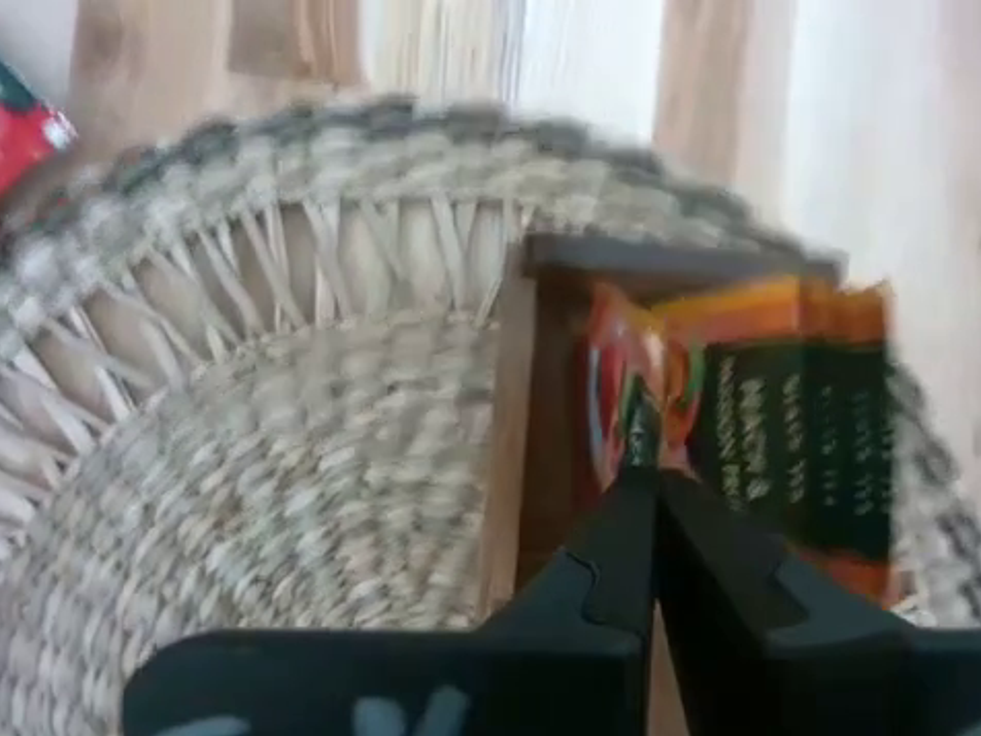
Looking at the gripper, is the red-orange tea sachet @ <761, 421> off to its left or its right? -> right
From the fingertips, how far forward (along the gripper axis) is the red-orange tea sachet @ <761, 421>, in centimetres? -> 3.0 cm
